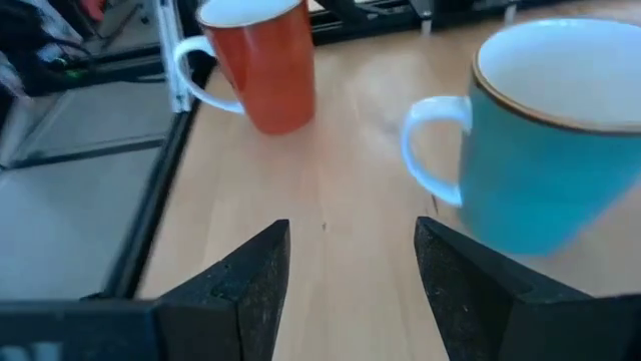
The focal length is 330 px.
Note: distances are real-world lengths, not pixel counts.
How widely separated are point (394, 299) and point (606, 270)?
0.434 ft

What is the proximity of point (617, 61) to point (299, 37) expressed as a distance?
0.699ft

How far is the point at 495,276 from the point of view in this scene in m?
0.07

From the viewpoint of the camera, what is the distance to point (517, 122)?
0.477 ft

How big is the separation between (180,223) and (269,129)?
0.415 feet

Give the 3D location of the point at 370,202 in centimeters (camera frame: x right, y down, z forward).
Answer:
(4.0, 1.7, 26.5)

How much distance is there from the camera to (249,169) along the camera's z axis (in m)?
0.31

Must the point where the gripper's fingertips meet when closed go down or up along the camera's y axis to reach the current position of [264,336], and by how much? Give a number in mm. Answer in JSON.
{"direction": "down", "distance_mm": 19}

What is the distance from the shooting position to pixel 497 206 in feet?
0.61

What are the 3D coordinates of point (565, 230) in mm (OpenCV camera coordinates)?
(138, 28, 182)

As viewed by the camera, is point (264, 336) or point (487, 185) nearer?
point (264, 336)

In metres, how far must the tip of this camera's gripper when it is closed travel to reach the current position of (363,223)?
0.15

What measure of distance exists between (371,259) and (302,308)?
58mm

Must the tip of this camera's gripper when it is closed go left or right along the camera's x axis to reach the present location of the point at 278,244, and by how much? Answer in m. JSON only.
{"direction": "left", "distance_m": 0.022}

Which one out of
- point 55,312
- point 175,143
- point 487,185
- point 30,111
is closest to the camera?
point 55,312

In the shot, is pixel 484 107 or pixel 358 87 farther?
pixel 358 87

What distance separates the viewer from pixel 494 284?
0.208 feet

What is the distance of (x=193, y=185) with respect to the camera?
12.35 inches

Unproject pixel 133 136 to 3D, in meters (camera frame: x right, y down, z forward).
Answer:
(-1.077, -0.250, 1.860)

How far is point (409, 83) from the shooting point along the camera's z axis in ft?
1.18

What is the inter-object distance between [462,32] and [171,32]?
0.36 meters

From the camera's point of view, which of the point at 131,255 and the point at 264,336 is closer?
the point at 264,336

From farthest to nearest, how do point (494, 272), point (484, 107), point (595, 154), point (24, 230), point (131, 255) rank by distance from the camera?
point (24, 230), point (131, 255), point (484, 107), point (595, 154), point (494, 272)

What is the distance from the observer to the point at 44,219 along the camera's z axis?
155.4 cm

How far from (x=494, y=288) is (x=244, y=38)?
25.4 centimetres

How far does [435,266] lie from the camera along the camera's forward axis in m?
0.09

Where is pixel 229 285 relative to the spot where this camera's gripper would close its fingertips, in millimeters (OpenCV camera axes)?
(-29, 2, -45)
